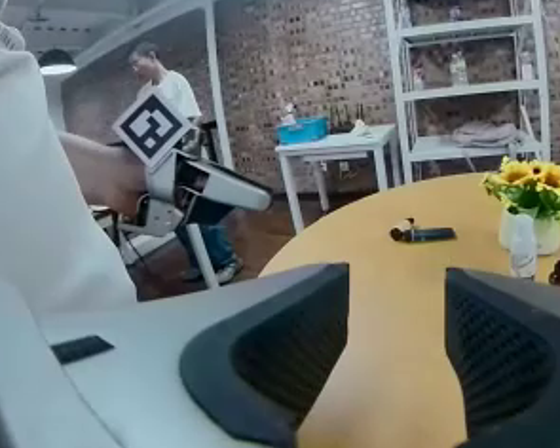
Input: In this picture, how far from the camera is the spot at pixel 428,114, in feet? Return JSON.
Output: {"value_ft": 6.9}
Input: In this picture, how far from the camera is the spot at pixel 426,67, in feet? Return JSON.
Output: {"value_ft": 6.3}
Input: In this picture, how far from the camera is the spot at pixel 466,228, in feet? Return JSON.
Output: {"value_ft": 1.9}
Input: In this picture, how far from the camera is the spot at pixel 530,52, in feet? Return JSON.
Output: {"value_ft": 4.4}
